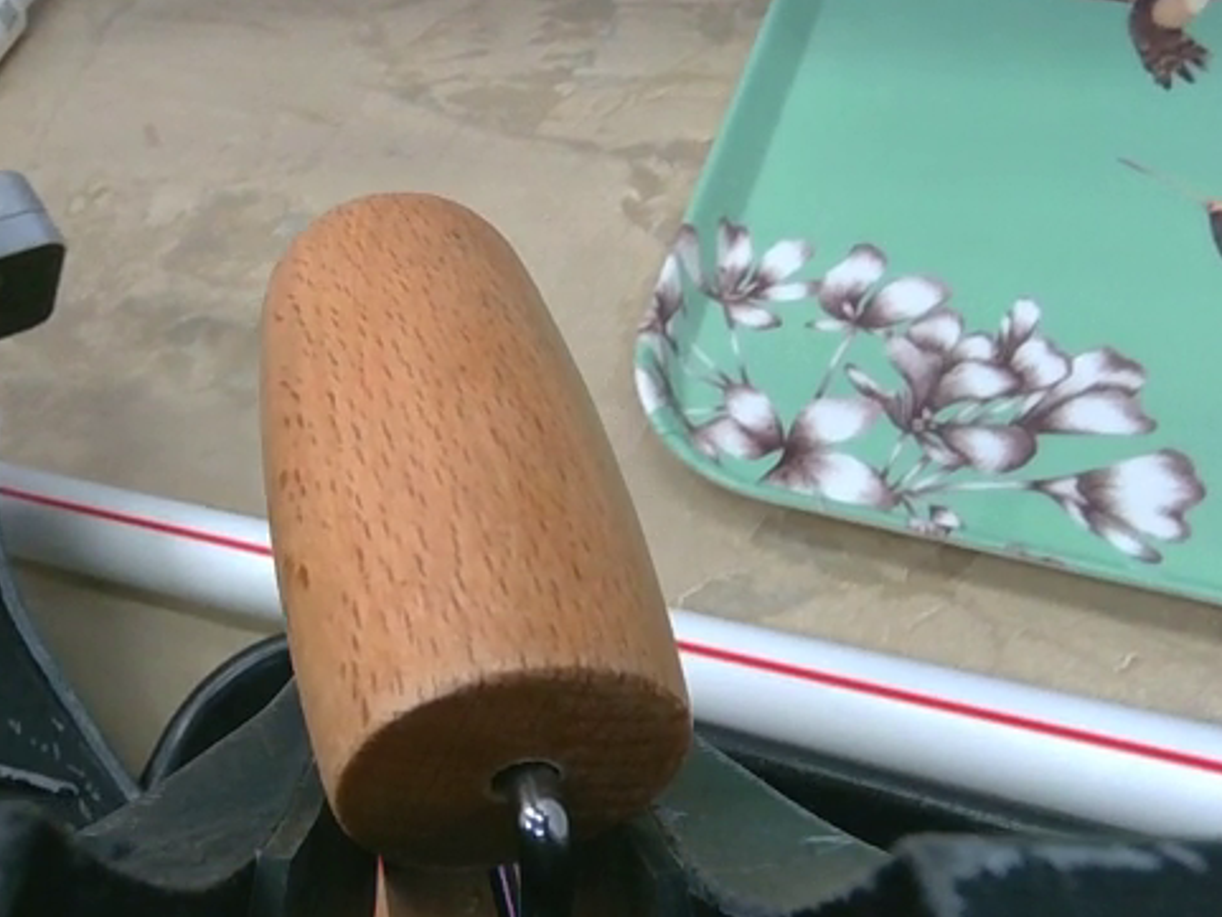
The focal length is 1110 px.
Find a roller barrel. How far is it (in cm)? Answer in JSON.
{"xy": [473, 600], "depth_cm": 7.7}
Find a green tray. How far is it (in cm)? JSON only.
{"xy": [1101, 288], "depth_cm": 28.3}
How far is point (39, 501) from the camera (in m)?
0.299
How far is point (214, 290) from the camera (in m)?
0.368
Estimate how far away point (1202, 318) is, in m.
0.271
